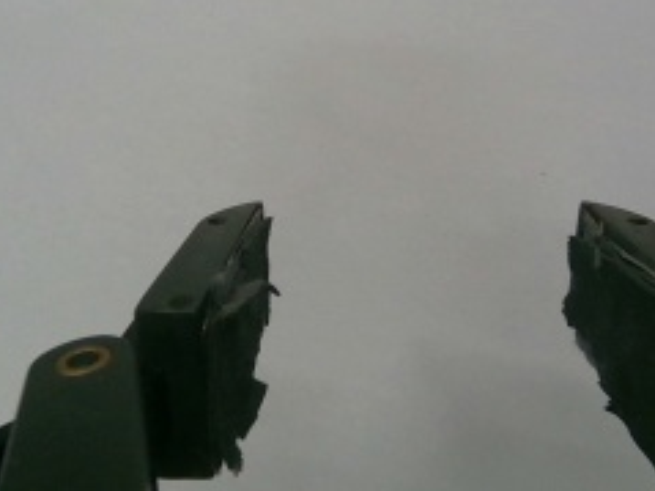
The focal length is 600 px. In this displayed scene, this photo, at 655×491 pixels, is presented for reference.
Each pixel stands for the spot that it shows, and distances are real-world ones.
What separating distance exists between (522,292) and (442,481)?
52 millimetres

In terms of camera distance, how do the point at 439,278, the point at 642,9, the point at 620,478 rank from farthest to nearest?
the point at 642,9, the point at 439,278, the point at 620,478

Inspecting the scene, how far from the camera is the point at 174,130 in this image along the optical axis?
19.2cm

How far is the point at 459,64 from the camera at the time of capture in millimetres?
186

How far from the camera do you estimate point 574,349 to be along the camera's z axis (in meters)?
0.149

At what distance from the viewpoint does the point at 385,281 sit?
0.538 feet

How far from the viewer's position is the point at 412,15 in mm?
196

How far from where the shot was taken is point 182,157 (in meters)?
0.188

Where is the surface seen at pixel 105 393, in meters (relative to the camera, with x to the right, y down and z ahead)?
(-0.024, 0.016, 0.066)

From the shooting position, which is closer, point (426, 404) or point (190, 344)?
point (190, 344)

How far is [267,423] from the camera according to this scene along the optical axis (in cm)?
15.5

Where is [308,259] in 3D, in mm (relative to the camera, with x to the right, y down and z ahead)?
(-5, 4, 170)

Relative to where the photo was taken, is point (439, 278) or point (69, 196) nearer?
point (439, 278)

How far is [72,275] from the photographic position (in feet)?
0.584

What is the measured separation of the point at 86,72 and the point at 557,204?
16.1 cm

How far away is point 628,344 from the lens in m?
0.081

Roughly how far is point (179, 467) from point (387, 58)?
149 millimetres

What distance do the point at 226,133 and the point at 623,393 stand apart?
14.1 centimetres

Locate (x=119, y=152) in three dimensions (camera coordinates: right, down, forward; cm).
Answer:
(-6.6, -3.0, 19.2)

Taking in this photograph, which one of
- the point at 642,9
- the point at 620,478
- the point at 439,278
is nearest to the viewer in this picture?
the point at 620,478

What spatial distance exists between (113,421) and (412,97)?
14.6 centimetres

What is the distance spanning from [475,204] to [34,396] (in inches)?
5.07

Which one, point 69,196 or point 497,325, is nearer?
point 497,325
